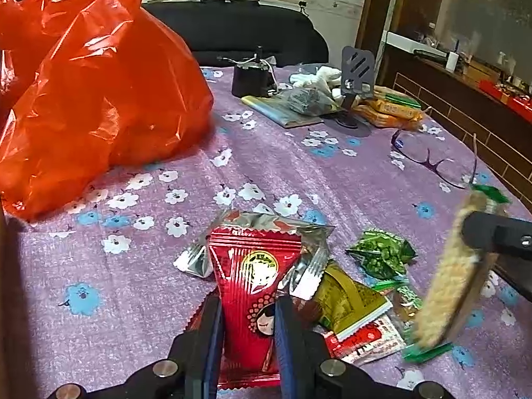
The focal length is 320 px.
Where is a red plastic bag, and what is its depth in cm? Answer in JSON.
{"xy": [100, 87], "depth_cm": 23.1}
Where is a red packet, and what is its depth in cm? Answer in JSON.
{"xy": [252, 262], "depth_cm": 12.2}
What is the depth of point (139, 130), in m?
0.282
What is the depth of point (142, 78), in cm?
26.1
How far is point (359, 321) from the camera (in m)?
0.180
